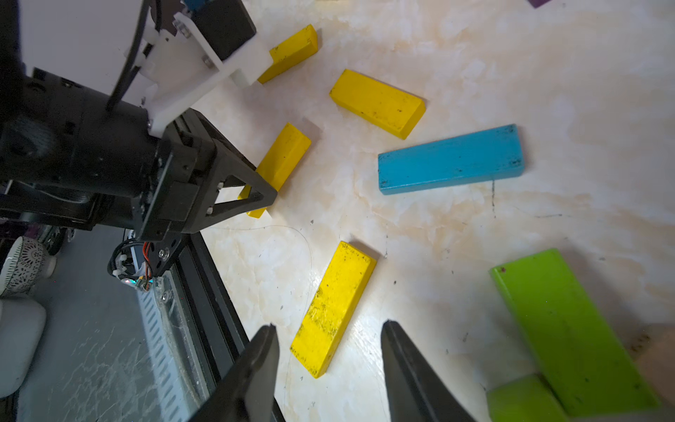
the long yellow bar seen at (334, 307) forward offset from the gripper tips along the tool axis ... 6cm.
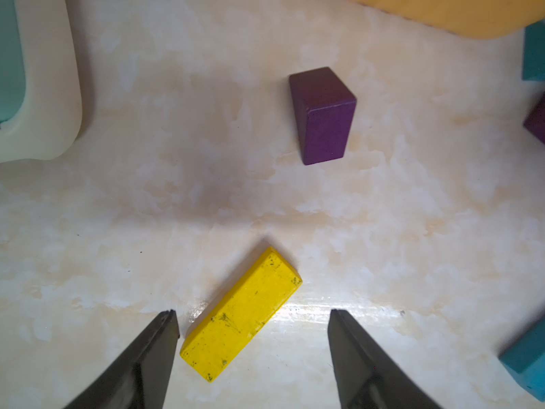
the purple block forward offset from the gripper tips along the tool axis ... 7cm.
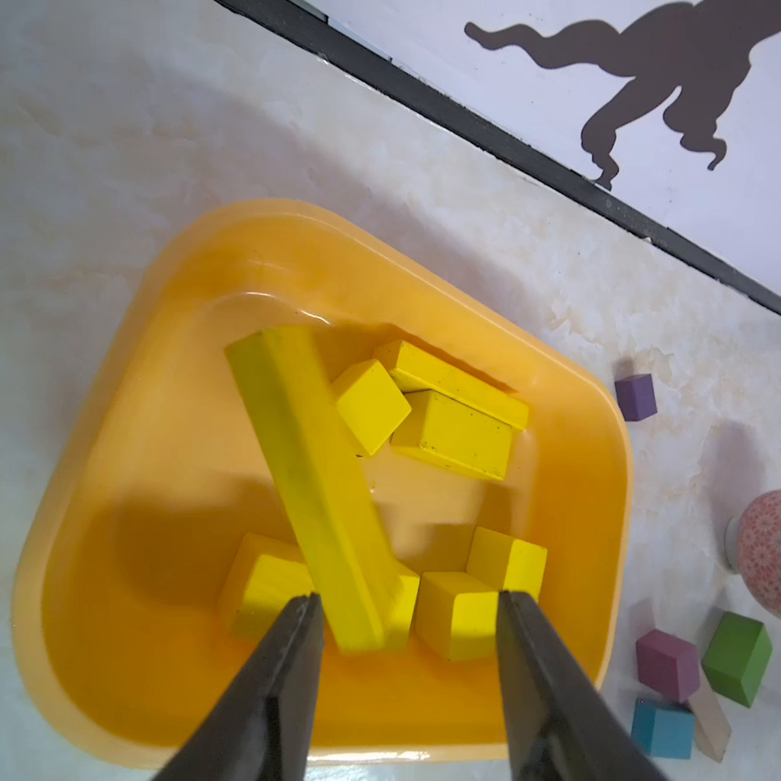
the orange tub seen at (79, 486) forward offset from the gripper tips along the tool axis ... 3cm.
